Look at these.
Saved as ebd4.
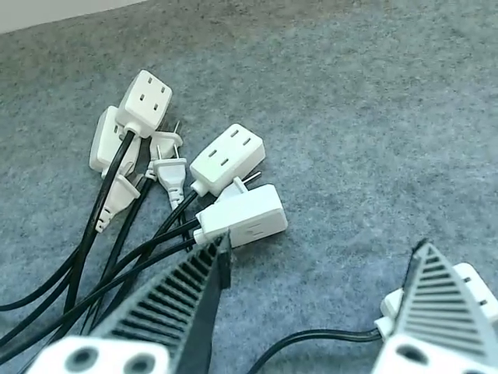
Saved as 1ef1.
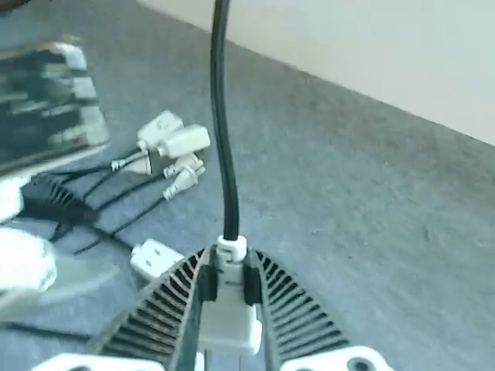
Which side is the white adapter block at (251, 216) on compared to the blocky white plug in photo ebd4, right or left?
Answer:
right
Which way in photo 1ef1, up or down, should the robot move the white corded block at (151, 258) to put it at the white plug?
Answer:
up
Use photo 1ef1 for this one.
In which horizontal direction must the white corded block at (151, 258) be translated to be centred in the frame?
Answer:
right
